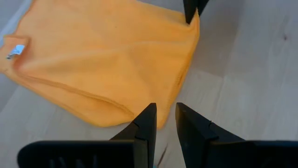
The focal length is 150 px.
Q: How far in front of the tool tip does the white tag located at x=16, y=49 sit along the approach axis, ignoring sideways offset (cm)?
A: About 15.2 centimeters.
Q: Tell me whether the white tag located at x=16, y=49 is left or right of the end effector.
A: Left, no doubt.
